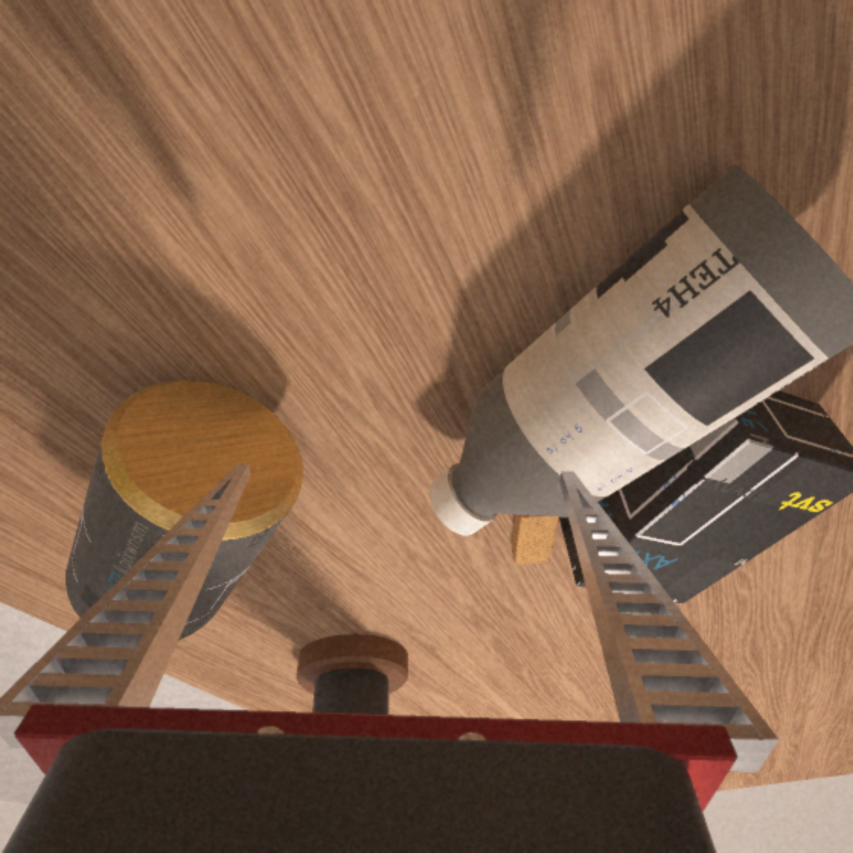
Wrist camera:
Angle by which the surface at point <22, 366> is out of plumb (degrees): 90
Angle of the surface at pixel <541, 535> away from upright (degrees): 90
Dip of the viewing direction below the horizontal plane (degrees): 44
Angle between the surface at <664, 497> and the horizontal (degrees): 89
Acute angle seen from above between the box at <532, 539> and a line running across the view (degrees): 88
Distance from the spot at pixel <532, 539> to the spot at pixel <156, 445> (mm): 203
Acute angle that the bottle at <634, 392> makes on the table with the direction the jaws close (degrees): 52
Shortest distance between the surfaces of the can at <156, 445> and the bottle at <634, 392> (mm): 56
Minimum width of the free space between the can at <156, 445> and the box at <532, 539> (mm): 125
